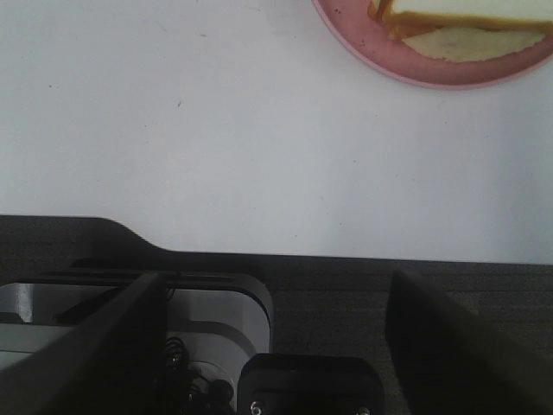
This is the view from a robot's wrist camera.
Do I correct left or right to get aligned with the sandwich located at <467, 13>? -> Right for the sandwich located at <467, 13>.
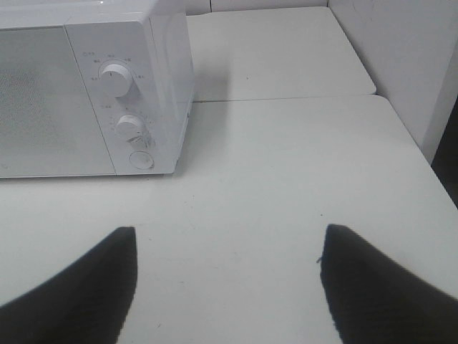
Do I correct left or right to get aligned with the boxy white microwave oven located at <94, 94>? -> Left for the boxy white microwave oven located at <94, 94>.
